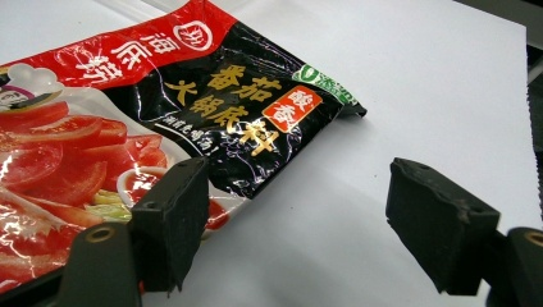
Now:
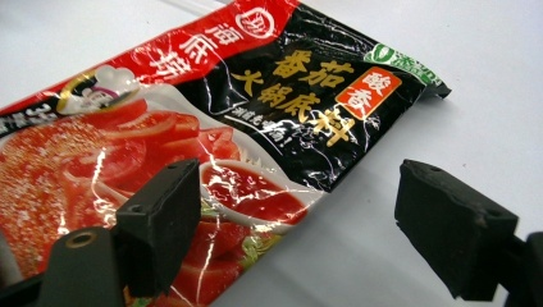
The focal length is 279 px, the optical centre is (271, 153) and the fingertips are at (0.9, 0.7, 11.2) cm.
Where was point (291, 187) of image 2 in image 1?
[214, 193]
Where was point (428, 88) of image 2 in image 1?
[346, 107]
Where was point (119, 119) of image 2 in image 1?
[33, 122]
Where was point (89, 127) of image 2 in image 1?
out of view
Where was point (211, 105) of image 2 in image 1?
[141, 112]
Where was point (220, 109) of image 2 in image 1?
[151, 117]
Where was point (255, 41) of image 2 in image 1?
[192, 53]
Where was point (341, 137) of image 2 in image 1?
[265, 148]
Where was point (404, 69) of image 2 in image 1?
[324, 89]
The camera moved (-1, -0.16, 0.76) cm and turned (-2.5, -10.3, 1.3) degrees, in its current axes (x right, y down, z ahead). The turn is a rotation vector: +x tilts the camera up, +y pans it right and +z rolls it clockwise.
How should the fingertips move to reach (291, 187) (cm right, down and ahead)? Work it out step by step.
Match in image 1: (214, 193)
Lens distortion: small
With the camera's turn undone = (214, 193) rotated by (2.5, 10.3, -1.3) degrees = (266, 181)
Shift in x = 266 - 291 = -25 px
Pixels from centre = 266 - 271 = -5 px
Depth = (focal length * move right - pixels from centre * move ahead) / shift = (279 * (-1) - (-5) * 0.76) / (-25) = (-279 - (-3.8)) / (-25) = -275.2 / (-25) = 11.0 cm
Right of the camera = (x - centre x) * depth / focal length = (291 - 271) * 11.0 / 279 = 0.8 cm
Down from the camera = (y - centre y) * depth / focal length = (187 - 153) * 11.0 / 279 = 1.3 cm
From the fingertips = (right, down, depth) - fingertips = (0.8, 1.3, 11.0) - (0.9, 0.7, 11.2) = (-0.1, 0.6, -0.2) cm
Would the fingertips close on that exact spot? yes
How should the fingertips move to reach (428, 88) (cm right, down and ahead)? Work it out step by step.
Match in image 1: (346, 107)
Lens distortion: small
With the camera's turn undone = (346, 107) rotated by (2.5, 10.3, -1.3) degrees = (403, 88)
Shift in x = 403 - 428 = -25 px
Pixels from centre = 403 - 271 = 132 px
Depth = (focal length * move right - pixels from centre * move ahead) / shift = (279 * (-1) - 132 * 0.76) / (-25) = (-279 - 100.32) / (-25) = -379.32 / (-25) = 15.2 cm
Right of the camera = (x - centre x) * depth / focal length = (428 - 271) * 15.2 / 279 = 8.6 cm
Down from the camera = (y - centre y) * depth / focal length = (88 - 153) * 15.2 / 279 = -3.5 cm
From the fingertips = (right, down, depth) - fingertips = (8.6, -3.5, 15.2) - (0.9, 0.7, 11.2) = (7.7, -4.2, 4.0) cm
Would the fingertips close on that exact spot? no
